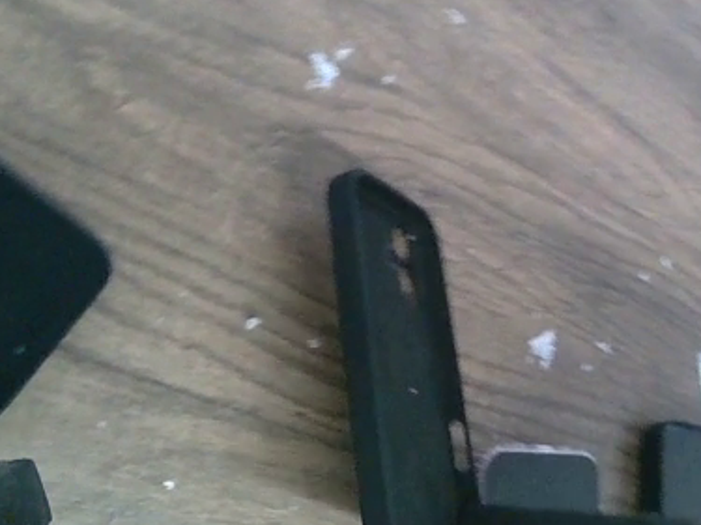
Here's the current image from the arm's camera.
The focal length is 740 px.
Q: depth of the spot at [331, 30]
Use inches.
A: Estimated at 12.5 in.
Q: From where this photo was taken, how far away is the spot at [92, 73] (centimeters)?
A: It's 26.2 cm away.
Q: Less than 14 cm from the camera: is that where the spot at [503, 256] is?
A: nope
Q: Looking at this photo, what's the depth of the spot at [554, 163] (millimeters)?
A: The camera is 373 mm from the spot at [554, 163].
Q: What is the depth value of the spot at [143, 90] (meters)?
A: The depth is 0.270 m.
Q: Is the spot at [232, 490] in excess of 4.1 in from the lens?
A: yep
